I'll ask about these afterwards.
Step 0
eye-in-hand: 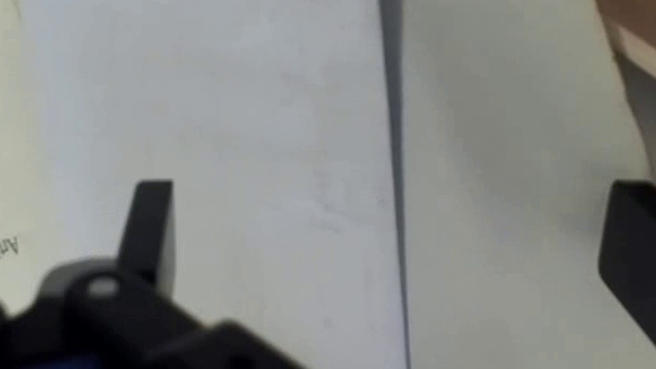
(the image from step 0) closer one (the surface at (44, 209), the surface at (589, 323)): the surface at (589, 323)
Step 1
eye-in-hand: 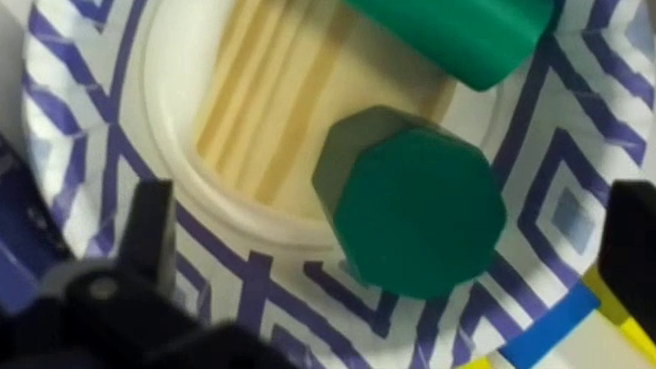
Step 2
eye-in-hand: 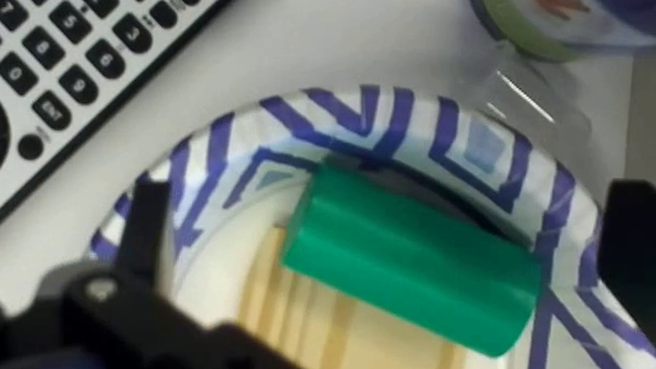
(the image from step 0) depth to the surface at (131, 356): 99 mm
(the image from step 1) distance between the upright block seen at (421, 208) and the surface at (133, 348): 94 mm
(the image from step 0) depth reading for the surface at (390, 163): 192 mm
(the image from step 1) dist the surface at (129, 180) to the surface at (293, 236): 50 mm
